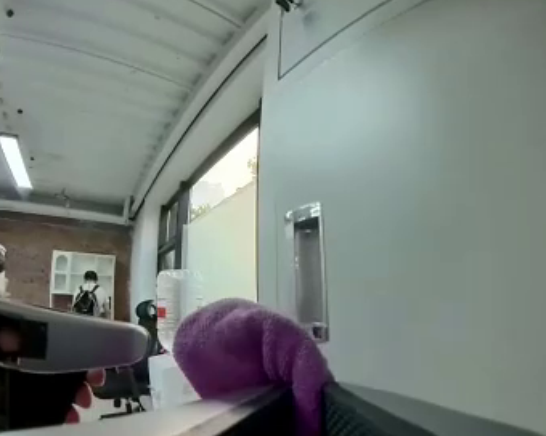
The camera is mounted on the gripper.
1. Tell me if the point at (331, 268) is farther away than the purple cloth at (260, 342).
Yes
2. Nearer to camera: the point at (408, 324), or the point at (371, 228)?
The closer one is the point at (408, 324).
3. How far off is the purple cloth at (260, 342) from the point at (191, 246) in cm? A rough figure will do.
Roughly 265 cm in a straight line.
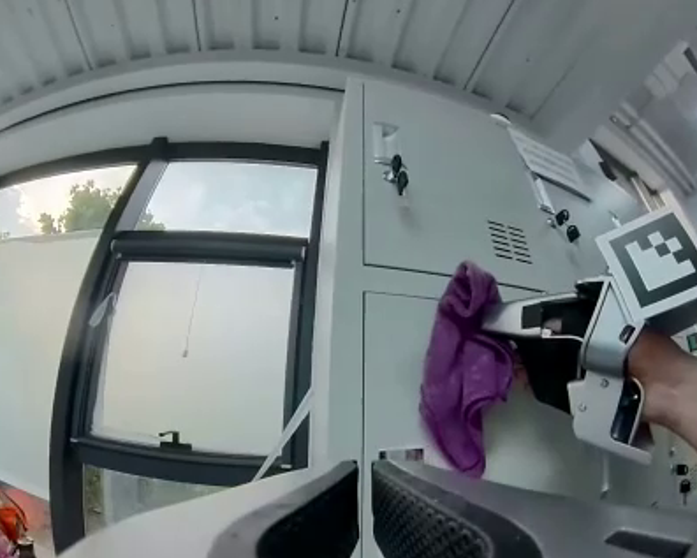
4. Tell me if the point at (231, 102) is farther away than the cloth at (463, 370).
Yes
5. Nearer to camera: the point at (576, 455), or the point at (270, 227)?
The closer one is the point at (576, 455).
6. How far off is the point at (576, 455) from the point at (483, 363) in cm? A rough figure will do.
Roughly 20 cm in a straight line.
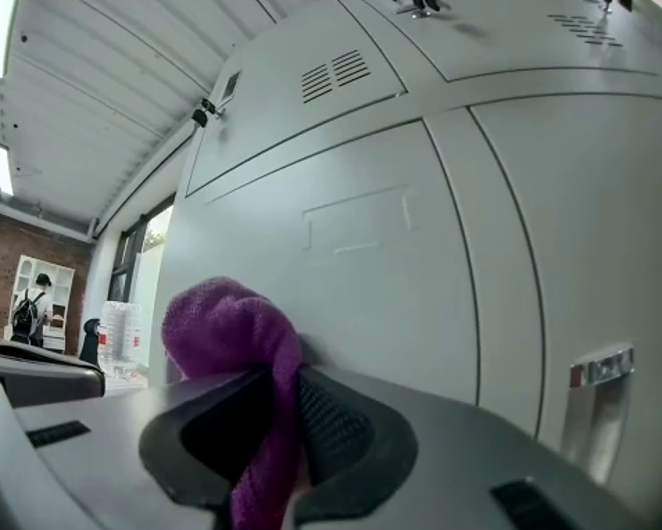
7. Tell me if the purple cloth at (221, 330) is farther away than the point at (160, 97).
No
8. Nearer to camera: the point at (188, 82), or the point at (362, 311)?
The closer one is the point at (362, 311).
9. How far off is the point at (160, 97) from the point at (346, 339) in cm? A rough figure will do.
Roughly 209 cm in a straight line.
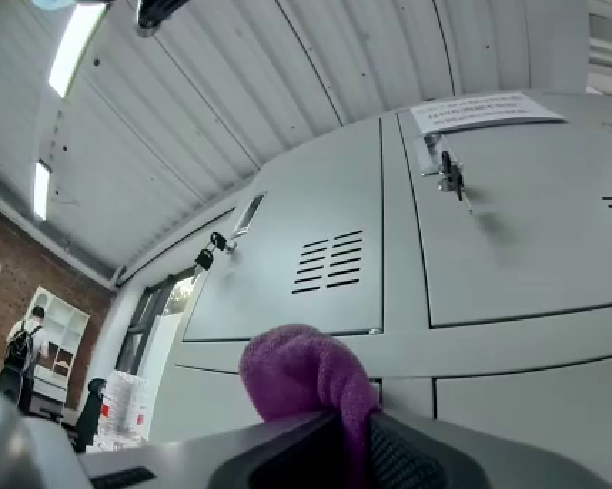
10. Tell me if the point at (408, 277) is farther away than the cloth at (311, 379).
Yes
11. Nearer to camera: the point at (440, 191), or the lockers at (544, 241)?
The closer one is the lockers at (544, 241).
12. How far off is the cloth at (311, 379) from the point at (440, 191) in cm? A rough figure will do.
Roughly 19 cm in a straight line.
